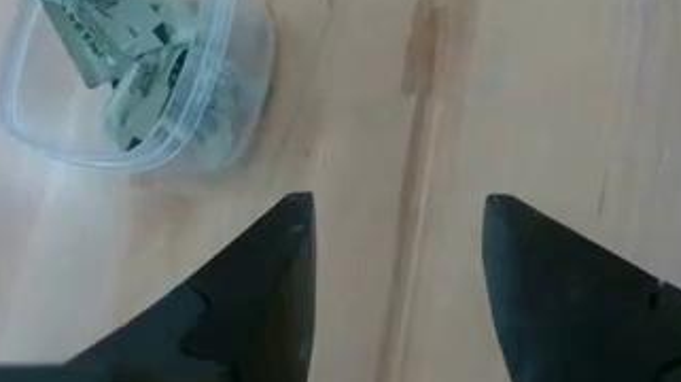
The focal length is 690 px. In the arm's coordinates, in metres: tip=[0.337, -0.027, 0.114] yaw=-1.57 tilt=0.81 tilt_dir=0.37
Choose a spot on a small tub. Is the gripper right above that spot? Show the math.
Small tub: at (51, 111)
Going straight down, the gripper lands at: (506, 298)
Gap right in the picture ≈ -0.191 m
Gap up in the picture ≈ 0.089 m
Picture right, in the arm's axes = (cos(yaw), sin(yaw)) = (cos(-1.57), sin(-1.57)) = (0.001, -1.000)
Picture up, in the arm's axes = (-sin(yaw), cos(yaw)) = (1.000, 0.001)
Move = gap right × picture right + gap up × picture up = -0.191 × (0.001, -1.000) + 0.089 × (1.000, 0.001) = (0.089, 0.191) m
New position = tip + move = (0.337, -0.027) + (0.089, 0.191) = (0.426, 0.164) m
Length of the move = √(0.089² + 0.191²) = 0.211 m
Lined up (within 0.02 m)? 0.211 ≥ 0.02, so no
